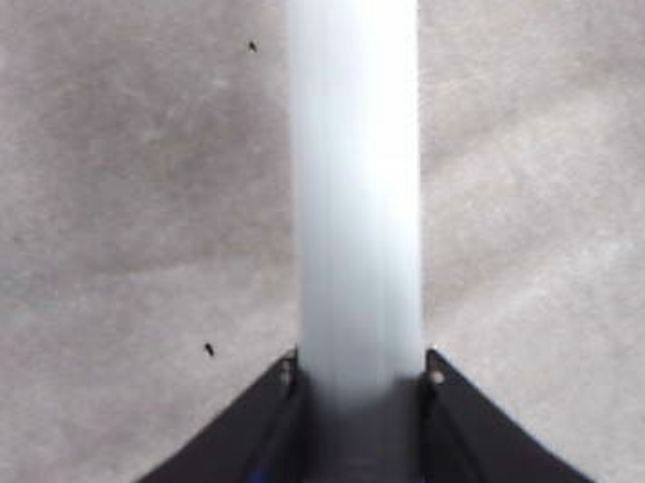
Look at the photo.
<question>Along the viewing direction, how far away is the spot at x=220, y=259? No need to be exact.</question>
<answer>31 cm.</answer>
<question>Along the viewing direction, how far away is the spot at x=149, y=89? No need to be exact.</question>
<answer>32 cm.</answer>
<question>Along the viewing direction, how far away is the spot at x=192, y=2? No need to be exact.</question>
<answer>33 cm.</answer>
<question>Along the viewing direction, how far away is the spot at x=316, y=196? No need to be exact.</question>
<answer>11 cm.</answer>
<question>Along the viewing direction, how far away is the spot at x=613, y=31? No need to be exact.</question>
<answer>35 cm.</answer>
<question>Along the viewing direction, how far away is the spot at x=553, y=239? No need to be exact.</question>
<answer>32 cm.</answer>
